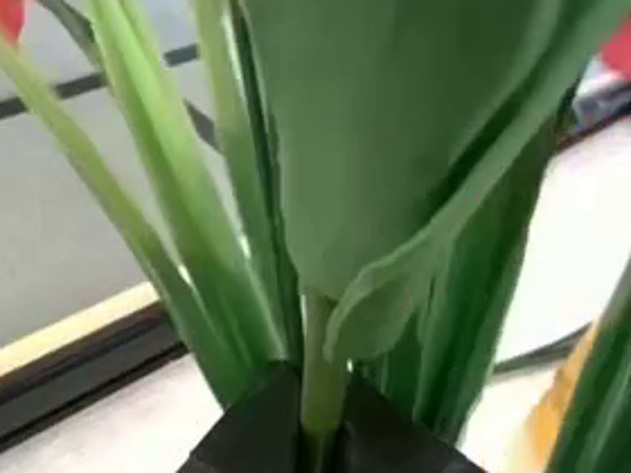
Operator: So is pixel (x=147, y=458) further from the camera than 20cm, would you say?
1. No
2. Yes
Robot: 2. Yes
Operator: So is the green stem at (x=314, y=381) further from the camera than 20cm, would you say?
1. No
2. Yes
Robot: 1. No
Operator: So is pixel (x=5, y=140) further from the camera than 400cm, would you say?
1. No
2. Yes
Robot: 1. No
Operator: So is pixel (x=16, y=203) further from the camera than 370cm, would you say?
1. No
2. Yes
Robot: 1. No
